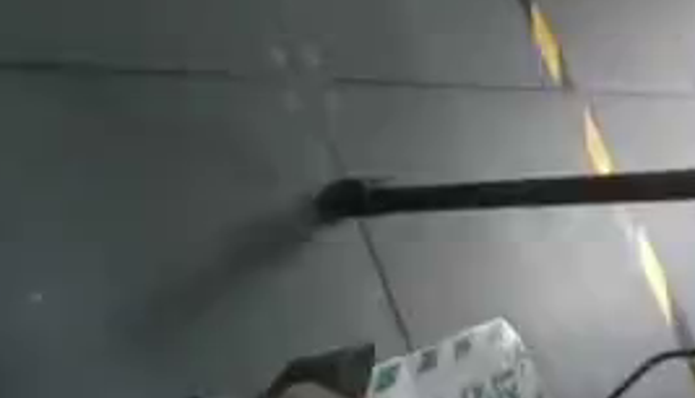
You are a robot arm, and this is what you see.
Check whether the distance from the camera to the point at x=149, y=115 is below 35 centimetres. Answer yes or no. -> No.
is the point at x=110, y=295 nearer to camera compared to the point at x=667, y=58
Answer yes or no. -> Yes.
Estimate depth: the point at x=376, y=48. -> 95.2 centimetres.
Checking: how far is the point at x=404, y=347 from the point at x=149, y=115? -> 28.8 centimetres.
